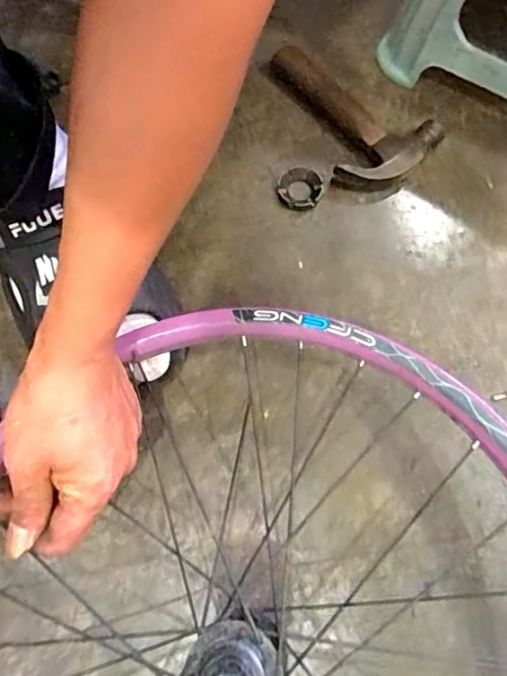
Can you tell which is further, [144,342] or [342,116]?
[342,116]

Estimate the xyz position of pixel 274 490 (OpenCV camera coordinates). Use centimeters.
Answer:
(1.4, 10.7, 43.6)

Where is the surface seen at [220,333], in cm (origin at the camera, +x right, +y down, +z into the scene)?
(-2.4, -0.8, 40.1)

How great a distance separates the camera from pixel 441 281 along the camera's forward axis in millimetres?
475

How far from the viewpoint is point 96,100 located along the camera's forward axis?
251 mm

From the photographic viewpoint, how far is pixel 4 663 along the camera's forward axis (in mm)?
420

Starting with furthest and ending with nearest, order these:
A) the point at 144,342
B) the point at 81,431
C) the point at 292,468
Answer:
the point at 292,468, the point at 144,342, the point at 81,431

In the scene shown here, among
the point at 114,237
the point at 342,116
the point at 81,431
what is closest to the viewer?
the point at 114,237

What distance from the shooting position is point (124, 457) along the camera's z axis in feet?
1.176

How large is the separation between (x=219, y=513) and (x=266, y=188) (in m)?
0.271

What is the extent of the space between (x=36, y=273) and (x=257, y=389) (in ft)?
0.627

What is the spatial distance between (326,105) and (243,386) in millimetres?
272

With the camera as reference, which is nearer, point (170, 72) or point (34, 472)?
point (170, 72)

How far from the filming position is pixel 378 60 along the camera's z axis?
1.716ft

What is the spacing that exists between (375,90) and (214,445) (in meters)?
0.366

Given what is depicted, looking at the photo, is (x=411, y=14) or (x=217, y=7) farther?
(x=411, y=14)

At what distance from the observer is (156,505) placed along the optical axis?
44.0 centimetres

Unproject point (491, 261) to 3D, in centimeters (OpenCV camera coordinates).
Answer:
(20.3, -7.1, 47.8)

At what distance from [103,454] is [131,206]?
0.152 metres

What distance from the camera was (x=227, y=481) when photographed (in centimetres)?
44.3

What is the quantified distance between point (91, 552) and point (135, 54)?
0.351 m

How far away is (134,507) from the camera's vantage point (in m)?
0.437

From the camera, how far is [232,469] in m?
0.445
